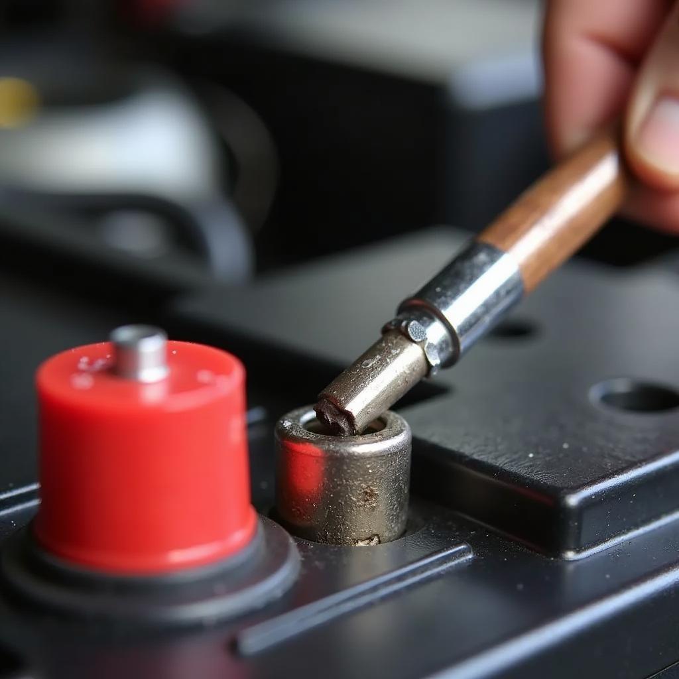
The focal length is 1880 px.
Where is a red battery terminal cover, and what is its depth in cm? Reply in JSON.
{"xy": [144, 461], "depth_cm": 22.4}
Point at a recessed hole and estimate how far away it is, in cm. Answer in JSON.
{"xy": [323, 431], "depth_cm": 25.8}
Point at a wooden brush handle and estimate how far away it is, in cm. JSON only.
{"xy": [561, 209], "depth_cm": 29.1}
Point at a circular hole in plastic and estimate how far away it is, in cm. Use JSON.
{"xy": [514, 329], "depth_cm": 33.6}
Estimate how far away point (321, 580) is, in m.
0.242
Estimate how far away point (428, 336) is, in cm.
26.4
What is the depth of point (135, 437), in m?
0.223
